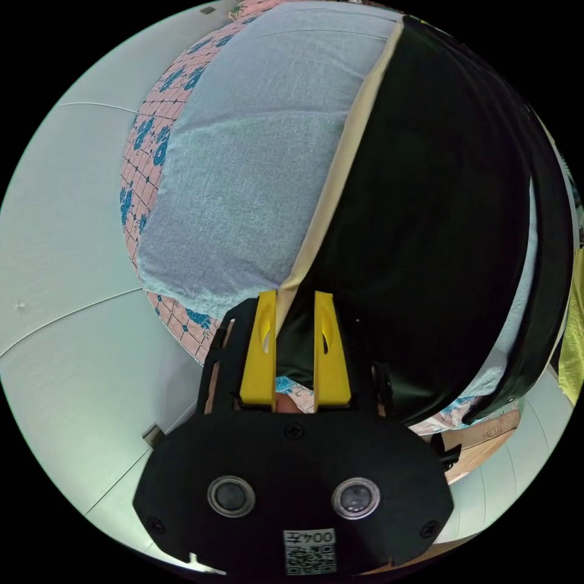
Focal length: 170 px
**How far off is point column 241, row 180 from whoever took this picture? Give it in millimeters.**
That's 143 mm.

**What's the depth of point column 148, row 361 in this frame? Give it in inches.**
Approximately 22.2 in.

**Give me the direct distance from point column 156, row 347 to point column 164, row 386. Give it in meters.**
approx 0.243 m

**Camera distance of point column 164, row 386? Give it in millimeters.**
Close to 655 mm.

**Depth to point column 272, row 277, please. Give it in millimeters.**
It's roughly 161 mm from the lens.

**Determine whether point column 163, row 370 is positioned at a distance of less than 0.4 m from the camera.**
no

